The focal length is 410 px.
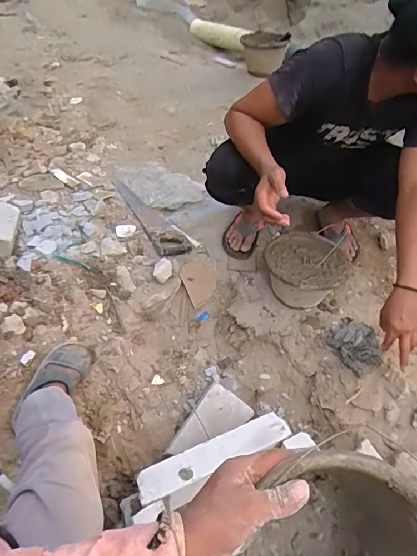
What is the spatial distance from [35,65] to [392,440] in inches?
104.90

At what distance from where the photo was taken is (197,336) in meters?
1.386

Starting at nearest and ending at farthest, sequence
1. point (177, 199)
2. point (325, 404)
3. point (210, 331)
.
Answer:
point (325, 404)
point (210, 331)
point (177, 199)

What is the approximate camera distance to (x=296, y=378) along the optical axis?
4.197 ft

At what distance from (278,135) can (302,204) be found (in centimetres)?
51.3

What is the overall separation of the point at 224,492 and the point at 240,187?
3.001 feet

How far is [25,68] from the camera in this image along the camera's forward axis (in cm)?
243.6

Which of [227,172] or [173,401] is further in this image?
[173,401]

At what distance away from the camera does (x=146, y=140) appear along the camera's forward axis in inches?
73.42

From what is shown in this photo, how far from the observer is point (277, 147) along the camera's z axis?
1.195 m

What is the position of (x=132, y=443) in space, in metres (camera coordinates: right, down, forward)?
(-0.214, 0.468, 1.160)

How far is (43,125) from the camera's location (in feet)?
6.115

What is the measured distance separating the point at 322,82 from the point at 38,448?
3.364 ft

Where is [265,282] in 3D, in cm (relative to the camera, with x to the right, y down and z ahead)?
(18.8, 1.6, 135.8)

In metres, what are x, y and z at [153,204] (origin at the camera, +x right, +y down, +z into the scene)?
(-0.213, -0.281, 1.583)

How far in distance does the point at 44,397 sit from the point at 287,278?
698 millimetres

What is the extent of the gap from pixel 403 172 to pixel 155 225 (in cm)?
83.1

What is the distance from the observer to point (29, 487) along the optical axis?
1.791 feet

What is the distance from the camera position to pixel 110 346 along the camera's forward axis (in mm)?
1215

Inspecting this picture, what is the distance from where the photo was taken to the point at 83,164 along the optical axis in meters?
1.684

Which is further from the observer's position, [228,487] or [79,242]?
[79,242]

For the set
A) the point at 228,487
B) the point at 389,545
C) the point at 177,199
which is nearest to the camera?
the point at 228,487

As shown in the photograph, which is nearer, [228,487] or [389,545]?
[228,487]
